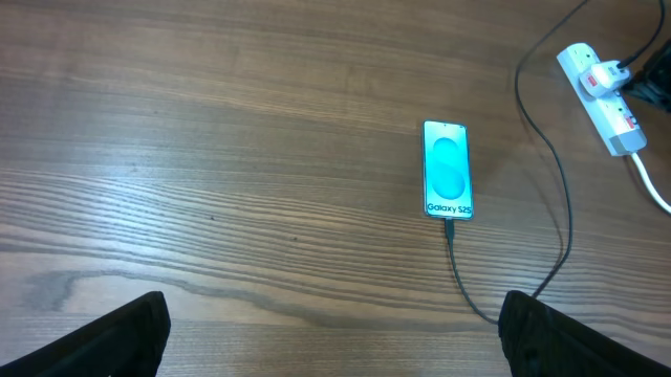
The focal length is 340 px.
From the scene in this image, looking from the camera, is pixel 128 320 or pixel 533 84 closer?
pixel 128 320

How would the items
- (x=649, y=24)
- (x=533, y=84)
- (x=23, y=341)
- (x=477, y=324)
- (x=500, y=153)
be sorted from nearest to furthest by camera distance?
1. (x=23, y=341)
2. (x=477, y=324)
3. (x=500, y=153)
4. (x=533, y=84)
5. (x=649, y=24)

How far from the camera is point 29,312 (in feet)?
1.15

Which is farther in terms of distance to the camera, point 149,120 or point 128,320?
point 149,120

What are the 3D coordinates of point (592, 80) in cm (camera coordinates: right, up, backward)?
(41.1, 17.5, -53.8)

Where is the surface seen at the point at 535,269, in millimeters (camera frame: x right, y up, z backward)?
(277, -112, -469)

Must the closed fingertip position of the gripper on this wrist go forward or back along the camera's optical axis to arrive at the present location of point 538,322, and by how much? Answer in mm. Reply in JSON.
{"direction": "back", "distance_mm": 18}

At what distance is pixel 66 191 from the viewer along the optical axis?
1.286 feet

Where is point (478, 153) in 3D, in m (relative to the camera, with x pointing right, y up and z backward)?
(0.214, 0.054, -0.509)

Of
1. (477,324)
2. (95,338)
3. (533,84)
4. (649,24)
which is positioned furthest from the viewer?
(649,24)

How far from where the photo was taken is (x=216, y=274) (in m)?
0.40

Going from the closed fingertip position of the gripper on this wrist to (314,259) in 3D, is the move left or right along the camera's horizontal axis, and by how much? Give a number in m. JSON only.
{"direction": "left", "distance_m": 0.027}

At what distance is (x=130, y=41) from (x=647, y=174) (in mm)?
804

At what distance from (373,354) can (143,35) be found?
52.2 cm

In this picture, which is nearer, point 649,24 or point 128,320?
point 128,320

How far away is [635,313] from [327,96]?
0.54m

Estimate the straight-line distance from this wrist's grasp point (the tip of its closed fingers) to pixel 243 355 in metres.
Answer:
0.34

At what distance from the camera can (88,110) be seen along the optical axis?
424 mm

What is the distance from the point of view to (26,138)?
401 millimetres

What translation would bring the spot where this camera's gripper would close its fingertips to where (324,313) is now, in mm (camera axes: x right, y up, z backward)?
(-13, -114, -309)

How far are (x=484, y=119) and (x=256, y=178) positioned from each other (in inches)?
14.18

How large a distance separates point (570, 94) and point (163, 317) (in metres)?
0.69

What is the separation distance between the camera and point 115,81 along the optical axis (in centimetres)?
44.3

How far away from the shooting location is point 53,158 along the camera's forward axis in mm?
400

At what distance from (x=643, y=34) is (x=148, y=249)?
0.94m

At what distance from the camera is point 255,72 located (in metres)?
0.48

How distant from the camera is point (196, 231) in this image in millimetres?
405
